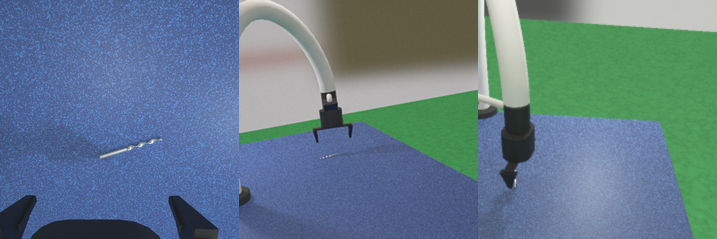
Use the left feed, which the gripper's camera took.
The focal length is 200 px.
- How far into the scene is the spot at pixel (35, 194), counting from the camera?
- 203 millimeters.
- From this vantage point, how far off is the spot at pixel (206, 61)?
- 168 millimeters.
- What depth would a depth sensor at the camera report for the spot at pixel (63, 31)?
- 157 millimeters.
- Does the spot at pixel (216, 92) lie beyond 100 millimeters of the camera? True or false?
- True.
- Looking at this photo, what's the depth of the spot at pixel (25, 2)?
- 150 millimeters.
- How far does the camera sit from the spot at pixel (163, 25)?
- 159 millimeters.
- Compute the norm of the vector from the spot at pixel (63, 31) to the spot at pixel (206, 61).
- 121 millimeters.
